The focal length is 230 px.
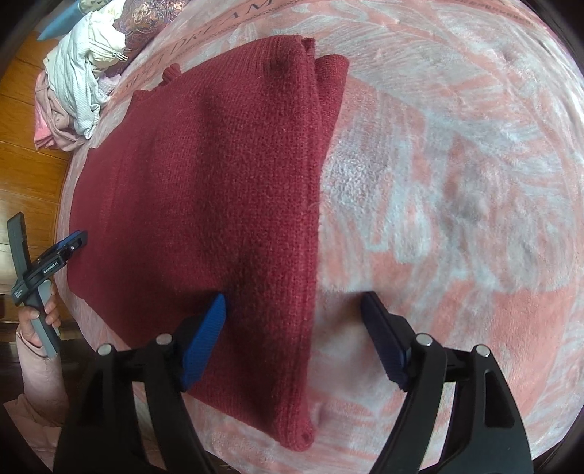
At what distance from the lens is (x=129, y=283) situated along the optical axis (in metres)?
0.14

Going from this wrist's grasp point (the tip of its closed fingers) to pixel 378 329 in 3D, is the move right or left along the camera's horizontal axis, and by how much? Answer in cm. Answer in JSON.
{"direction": "right", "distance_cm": 3.5}

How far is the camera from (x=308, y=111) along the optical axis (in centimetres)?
10.1

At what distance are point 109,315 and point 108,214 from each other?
0.10 meters

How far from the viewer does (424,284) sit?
93 millimetres

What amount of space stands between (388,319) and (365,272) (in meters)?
0.03

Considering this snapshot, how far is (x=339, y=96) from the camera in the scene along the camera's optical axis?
11.1cm

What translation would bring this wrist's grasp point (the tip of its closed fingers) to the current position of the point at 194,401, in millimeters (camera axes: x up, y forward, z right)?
(-97, 5, -82)

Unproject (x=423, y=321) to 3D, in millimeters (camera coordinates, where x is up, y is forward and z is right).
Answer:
(-40, 90, 63)

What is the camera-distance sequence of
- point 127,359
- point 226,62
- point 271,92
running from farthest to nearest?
point 226,62 → point 271,92 → point 127,359

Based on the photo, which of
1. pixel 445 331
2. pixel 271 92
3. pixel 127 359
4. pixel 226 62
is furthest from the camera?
pixel 226 62

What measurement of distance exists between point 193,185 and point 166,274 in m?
0.06

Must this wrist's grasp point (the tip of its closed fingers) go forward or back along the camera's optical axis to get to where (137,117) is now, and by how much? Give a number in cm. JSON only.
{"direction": "forward", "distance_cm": 5.8}

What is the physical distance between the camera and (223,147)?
115mm

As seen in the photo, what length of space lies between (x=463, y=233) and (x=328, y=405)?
0.12 metres

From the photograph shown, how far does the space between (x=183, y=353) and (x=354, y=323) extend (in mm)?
79

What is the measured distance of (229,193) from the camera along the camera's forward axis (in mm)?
109

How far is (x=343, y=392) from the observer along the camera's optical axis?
0.323 feet

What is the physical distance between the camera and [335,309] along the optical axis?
0.353 feet

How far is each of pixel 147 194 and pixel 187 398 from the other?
0.17m

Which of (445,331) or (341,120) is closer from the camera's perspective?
(445,331)

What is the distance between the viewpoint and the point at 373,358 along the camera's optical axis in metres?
0.10

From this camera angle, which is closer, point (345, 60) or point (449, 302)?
point (449, 302)

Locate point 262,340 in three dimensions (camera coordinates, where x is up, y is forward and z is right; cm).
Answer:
(-4.8, 9.7, -1.5)

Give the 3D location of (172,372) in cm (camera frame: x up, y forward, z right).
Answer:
(-4.7, 6.0, -4.3)

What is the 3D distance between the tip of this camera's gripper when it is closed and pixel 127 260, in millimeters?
139

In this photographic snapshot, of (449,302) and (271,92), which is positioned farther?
(271,92)
